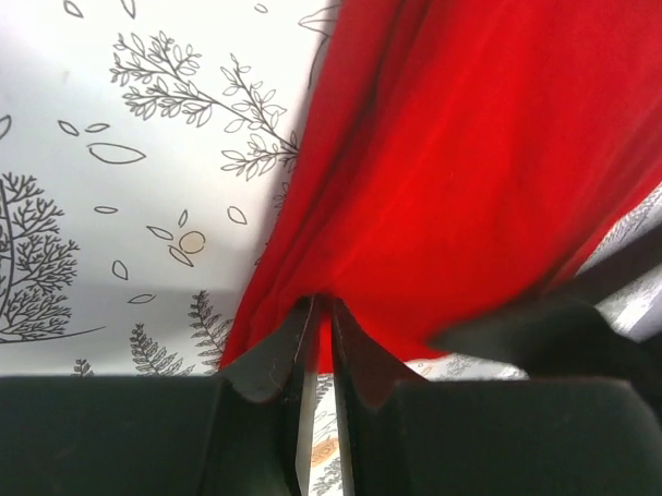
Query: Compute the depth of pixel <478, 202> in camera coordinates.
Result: 16.4 centimeters
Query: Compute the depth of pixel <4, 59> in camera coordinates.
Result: 7.2 centimeters
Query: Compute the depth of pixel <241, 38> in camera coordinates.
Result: 9.2 centimeters
